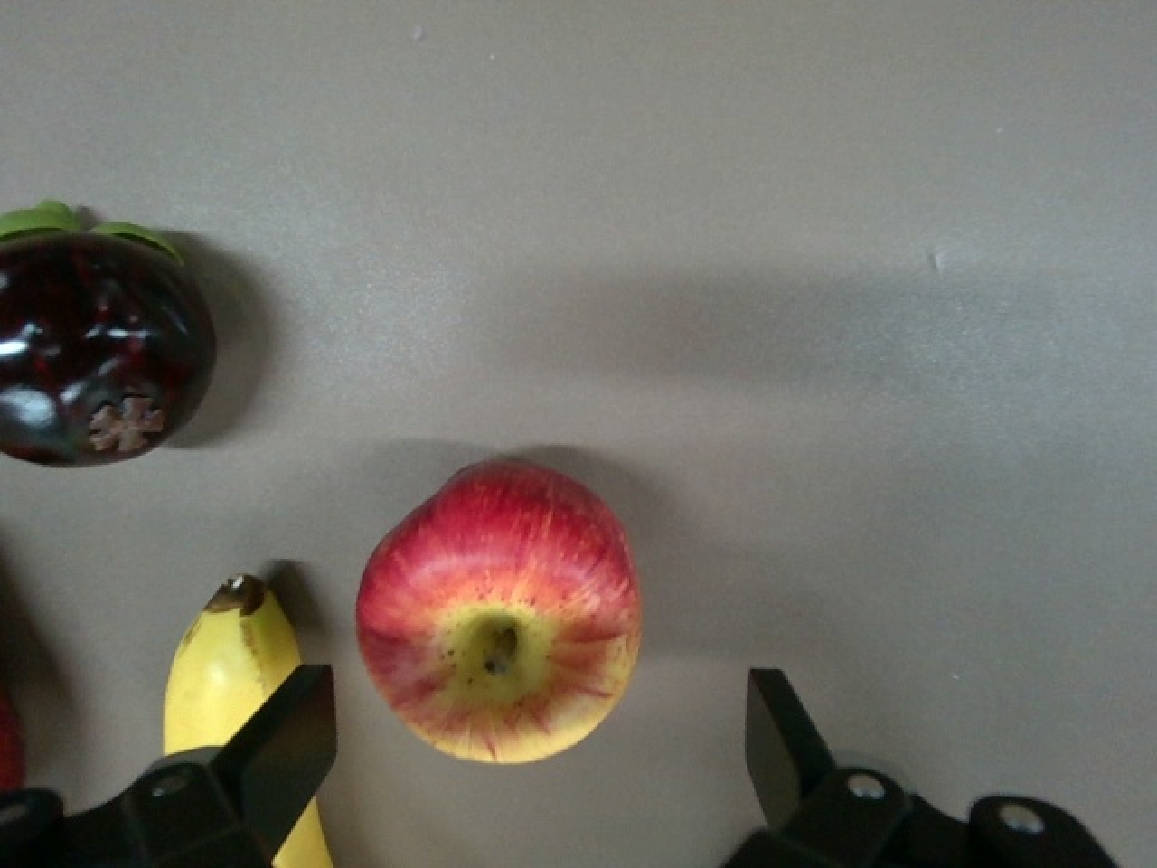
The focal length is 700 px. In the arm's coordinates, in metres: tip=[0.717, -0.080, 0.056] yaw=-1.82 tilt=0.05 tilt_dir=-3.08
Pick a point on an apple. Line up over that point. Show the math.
Apple: at (498, 633)
Where the gripper would land: (540, 706)
Gap right in the picture ≈ -0.010 m
Gap up in the picture ≈ 0.018 m
Picture right, in the arm's axes = (cos(yaw), sin(yaw)) = (cos(-1.82), sin(-1.82)) = (-0.247, -0.969)
Picture up, in the arm's axes = (-sin(yaw), cos(yaw)) = (0.969, -0.247)
Move = gap right × picture right + gap up × picture up = -0.010 × (-0.247, -0.969) + 0.018 × (0.969, -0.247) = (0.020, 0.005) m
Goal = tip + move = (0.717, -0.080) + (0.020, 0.005) = (0.737, -0.075) m
Length of the move = √(0.020² + 0.005²) = 0.021 m
Already lined up (within 0.02 m)? 0.021 ≥ 0.02, so no
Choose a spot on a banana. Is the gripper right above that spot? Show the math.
Banana: at (232, 688)
Where the gripper would land: (540, 706)
Gap right in the picture ≈ -0.087 m
Gap up in the picture ≈ -0.008 m (as if seen from straight overhead; perspective puts the point's pixel above the landing spot)
Picture right, in the arm's axes = (cos(yaw), sin(yaw)) = (cos(-1.82), sin(-1.82)) = (-0.247, -0.969)
Picture up, in the arm's axes = (-sin(yaw), cos(yaw)) = (0.969, -0.247)
Move = gap right × picture right + gap up × picture up = -0.087 × (-0.247, -0.969) + (-0.008) × (0.969, -0.247) = (0.014, 0.086) m
Goal = tip + move = (0.717, -0.080) + (0.014, 0.086) = (0.731, 0.006) m
Length of the move = √(0.014² + 0.086²) = 0.087 m
Lined up (within 0.02 m)? 0.087 ≥ 0.02, so no
